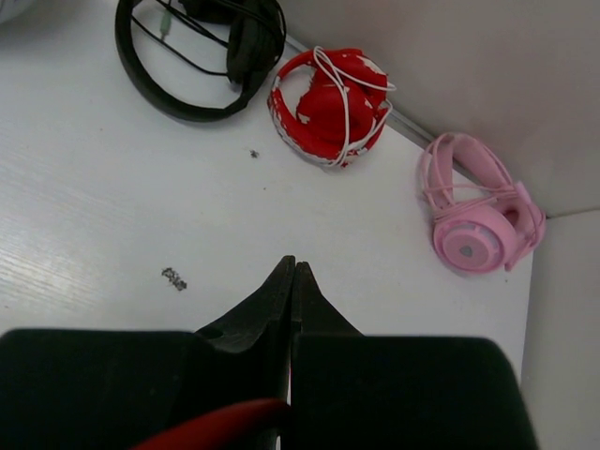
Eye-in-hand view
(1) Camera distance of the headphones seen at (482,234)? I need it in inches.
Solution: 18.6
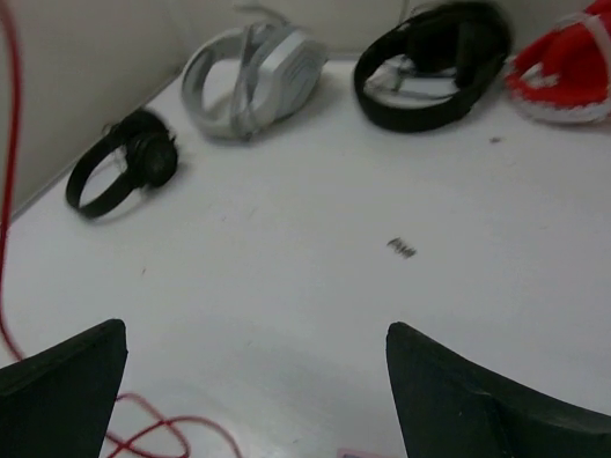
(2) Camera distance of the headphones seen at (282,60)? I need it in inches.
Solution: 21.0
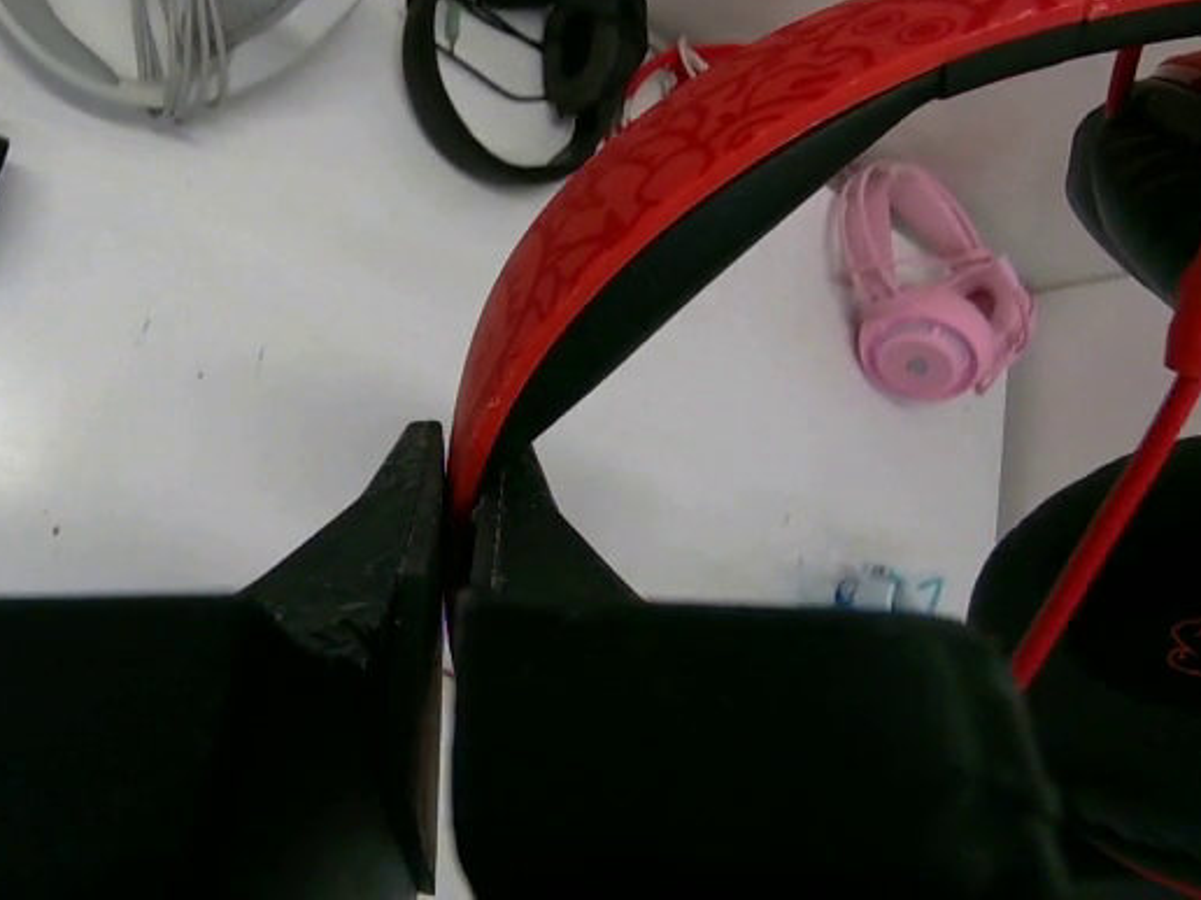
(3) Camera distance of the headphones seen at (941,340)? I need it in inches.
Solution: 28.8
